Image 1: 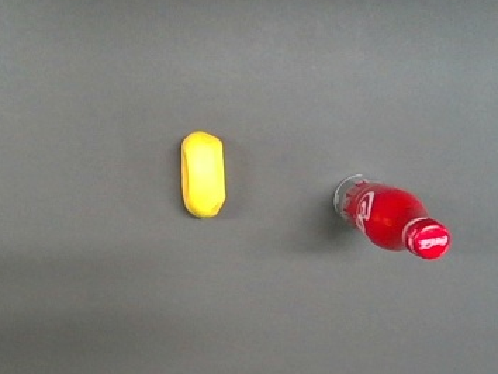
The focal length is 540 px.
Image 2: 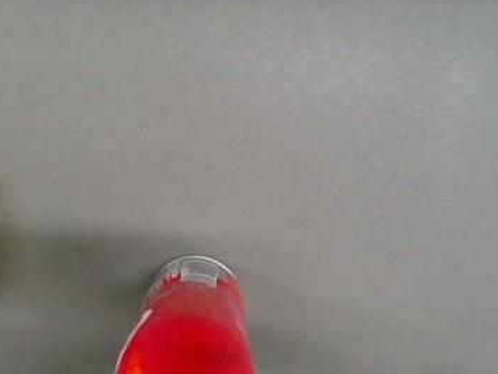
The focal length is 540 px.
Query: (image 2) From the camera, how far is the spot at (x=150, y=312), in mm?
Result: 194 mm from the camera.
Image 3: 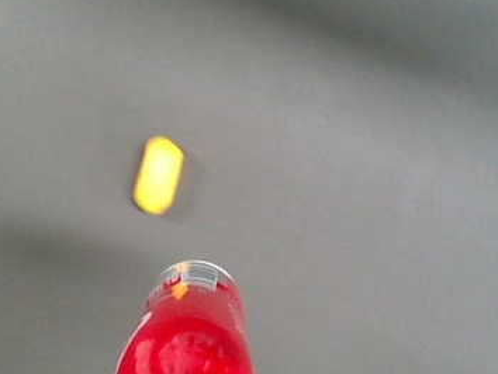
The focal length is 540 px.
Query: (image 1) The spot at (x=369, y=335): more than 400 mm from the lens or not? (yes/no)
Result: Yes
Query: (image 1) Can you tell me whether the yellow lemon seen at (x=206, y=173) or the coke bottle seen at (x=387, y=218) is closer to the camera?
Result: the coke bottle
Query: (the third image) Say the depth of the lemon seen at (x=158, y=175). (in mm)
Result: It's 571 mm away.
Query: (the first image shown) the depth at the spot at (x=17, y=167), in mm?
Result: Around 528 mm.
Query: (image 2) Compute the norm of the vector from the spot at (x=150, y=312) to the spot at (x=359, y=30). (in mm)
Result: I get 176 mm.
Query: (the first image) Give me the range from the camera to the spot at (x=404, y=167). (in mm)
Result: Roughly 570 mm.
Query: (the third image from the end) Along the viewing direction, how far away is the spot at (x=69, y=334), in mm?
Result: Around 554 mm.
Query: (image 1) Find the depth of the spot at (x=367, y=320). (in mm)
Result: 588 mm from the camera.
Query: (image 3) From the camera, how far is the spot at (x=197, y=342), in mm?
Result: The spot at (x=197, y=342) sits about 164 mm away.
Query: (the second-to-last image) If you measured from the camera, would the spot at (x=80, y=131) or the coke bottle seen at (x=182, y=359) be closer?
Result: The nearer one is the coke bottle seen at (x=182, y=359).
